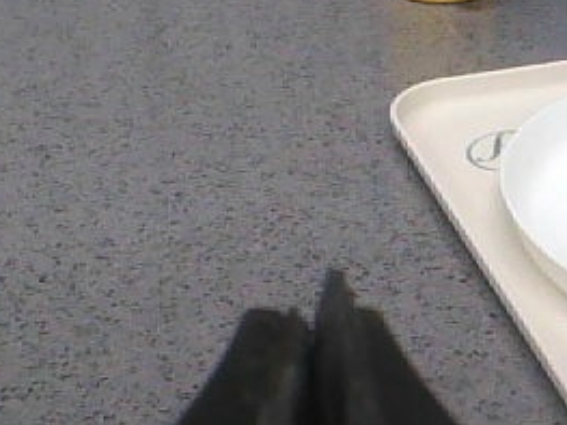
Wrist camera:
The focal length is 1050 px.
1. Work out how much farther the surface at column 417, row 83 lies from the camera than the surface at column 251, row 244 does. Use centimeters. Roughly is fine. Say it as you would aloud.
Twelve centimetres.
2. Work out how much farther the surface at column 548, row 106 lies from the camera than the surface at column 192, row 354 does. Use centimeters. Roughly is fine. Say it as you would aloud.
Thirteen centimetres.
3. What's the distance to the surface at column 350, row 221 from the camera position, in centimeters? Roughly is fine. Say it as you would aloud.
Forty-four centimetres.
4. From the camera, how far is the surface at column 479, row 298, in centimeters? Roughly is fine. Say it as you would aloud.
Thirty-nine centimetres.
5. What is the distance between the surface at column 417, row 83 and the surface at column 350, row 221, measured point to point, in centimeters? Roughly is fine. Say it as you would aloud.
Thirteen centimetres.
